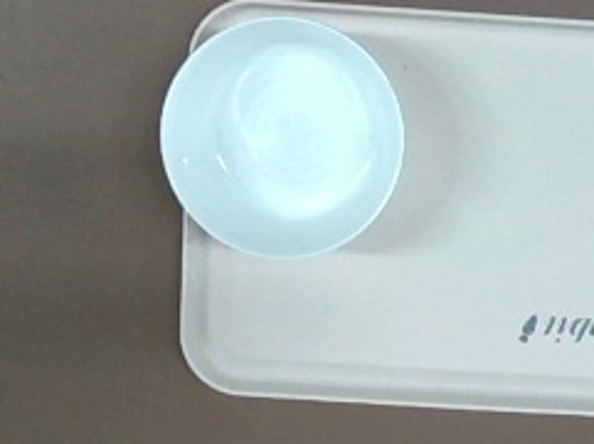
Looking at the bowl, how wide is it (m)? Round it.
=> 0.12 metres
